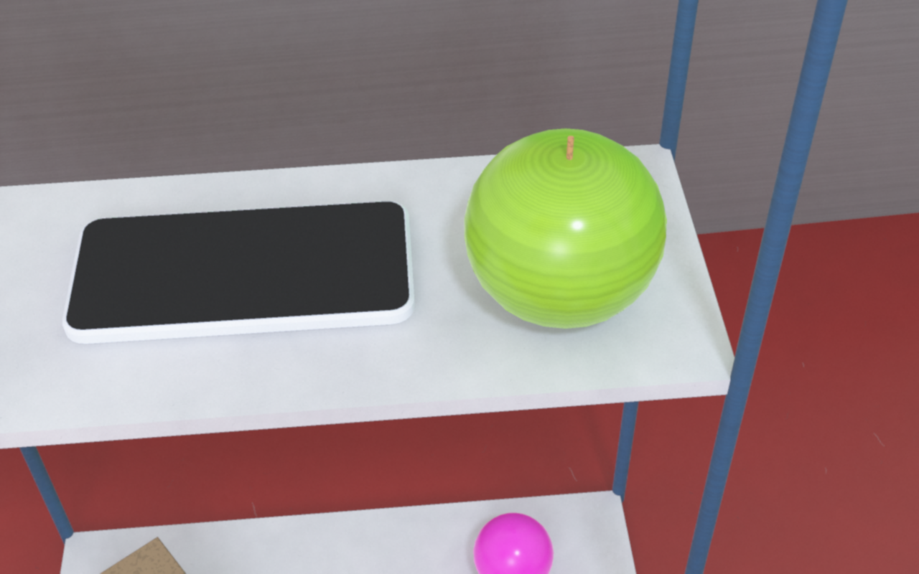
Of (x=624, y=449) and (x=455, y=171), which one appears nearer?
(x=455, y=171)

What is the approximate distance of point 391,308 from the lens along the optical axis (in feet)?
1.723

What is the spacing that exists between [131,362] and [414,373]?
120 mm

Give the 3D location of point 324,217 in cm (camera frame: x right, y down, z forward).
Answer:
(-6.2, -3.2, 56.5)

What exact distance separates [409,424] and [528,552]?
0.555 feet

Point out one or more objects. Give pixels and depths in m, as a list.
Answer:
- phone (240,272): 0.541 m

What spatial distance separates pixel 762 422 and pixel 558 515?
17.3 centimetres

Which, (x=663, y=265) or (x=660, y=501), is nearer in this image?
(x=663, y=265)

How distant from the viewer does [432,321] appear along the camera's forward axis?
1.742ft

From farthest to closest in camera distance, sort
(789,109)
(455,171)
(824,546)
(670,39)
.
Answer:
(789,109), (670,39), (824,546), (455,171)

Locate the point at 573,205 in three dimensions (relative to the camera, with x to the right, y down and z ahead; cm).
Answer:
(4.4, -3.1, 47.4)

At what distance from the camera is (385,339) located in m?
0.524

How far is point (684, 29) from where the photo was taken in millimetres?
556

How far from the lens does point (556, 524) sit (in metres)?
0.813

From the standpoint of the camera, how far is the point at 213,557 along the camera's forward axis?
0.799 m

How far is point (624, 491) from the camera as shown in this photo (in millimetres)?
827

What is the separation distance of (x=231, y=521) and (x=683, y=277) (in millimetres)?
403

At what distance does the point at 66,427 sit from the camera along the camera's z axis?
1.621 feet
